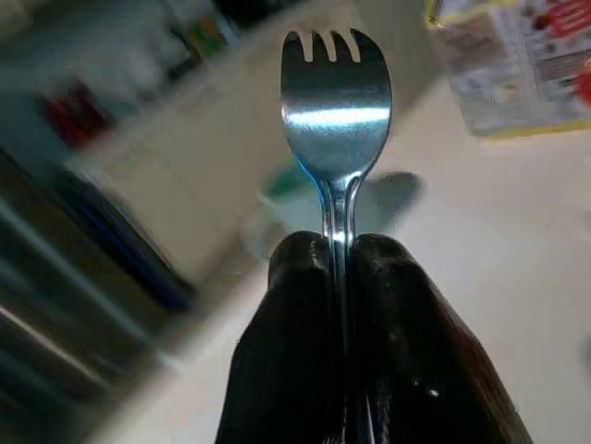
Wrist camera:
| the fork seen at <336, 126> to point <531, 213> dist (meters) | 0.232 |
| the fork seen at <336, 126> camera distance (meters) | 0.110 |
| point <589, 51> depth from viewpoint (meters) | 0.263 |
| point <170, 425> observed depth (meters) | 0.315 |
